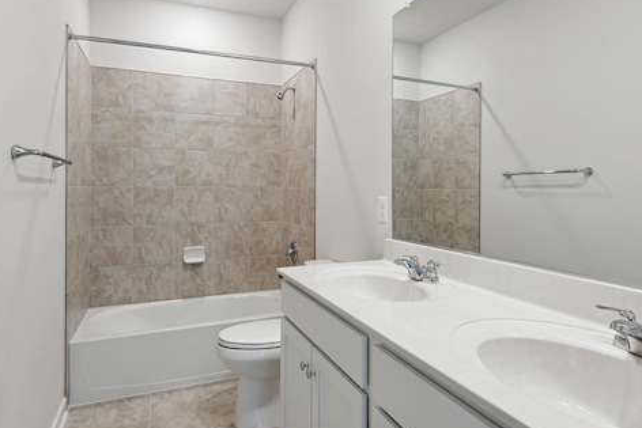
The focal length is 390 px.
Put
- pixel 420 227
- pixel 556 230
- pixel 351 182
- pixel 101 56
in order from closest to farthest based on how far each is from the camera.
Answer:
pixel 556 230 < pixel 420 227 < pixel 351 182 < pixel 101 56

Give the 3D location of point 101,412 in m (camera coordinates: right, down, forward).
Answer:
(-1.21, 1.09, 2.19)

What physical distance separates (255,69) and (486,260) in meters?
2.60

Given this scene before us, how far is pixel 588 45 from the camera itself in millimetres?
990

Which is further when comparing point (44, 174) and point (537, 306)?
point (44, 174)

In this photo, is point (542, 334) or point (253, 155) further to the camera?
point (253, 155)

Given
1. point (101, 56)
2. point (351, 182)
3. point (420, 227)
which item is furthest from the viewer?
point (101, 56)

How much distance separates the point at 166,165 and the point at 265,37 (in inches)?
54.2

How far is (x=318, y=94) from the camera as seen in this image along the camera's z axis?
2550 mm

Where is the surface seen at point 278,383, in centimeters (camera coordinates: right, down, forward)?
(-23, 89, 209)

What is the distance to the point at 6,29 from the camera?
1.20 meters

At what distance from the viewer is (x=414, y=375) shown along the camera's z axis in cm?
80

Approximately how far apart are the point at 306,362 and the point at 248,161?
2.16 meters

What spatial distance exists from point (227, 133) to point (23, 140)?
1.81 m

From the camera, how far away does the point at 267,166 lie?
328 cm

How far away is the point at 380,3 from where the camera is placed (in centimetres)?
184

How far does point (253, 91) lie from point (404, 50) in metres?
1.85

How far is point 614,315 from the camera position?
36.7 inches

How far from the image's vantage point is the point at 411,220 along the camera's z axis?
5.60ft

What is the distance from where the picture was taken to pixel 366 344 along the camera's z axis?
39.0 inches

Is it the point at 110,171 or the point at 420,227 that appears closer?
the point at 420,227

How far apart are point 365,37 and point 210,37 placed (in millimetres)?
1670

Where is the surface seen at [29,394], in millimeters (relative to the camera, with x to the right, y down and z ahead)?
(-1121, 691, 1521)
